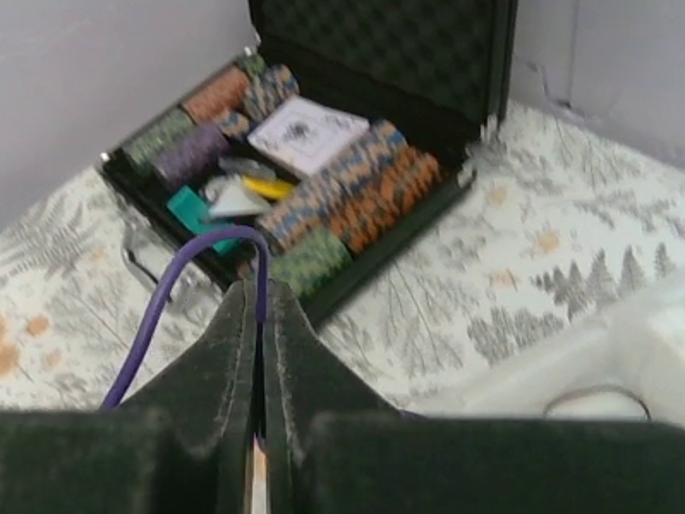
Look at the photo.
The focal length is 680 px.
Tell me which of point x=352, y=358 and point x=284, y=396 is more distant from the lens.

Point x=352, y=358.

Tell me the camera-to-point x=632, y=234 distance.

Approximately 48.7 cm.

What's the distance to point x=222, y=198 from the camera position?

Approximately 56.1 cm.

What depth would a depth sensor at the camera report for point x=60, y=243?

Approximately 62.1 cm.

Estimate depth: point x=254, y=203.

Approximately 55.6 cm.

